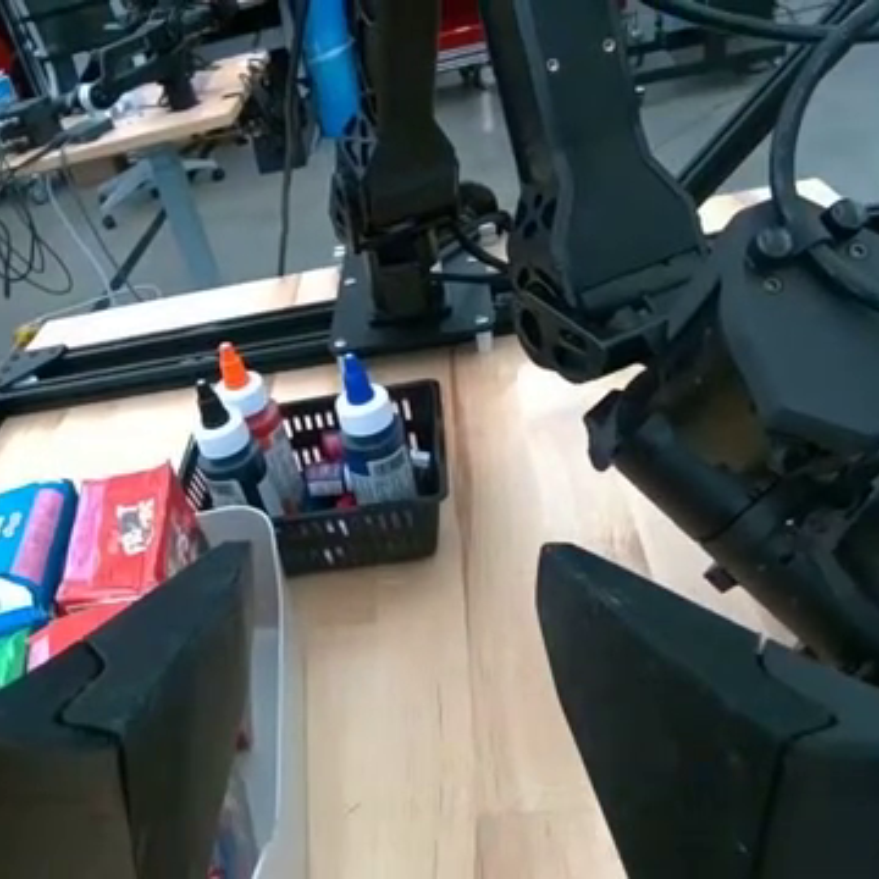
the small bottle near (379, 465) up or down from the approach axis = Down.
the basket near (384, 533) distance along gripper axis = 283 millimeters.
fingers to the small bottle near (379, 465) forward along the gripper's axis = 281 millimeters.
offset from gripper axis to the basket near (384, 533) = 18 millimeters to the right / 131 millimeters down.
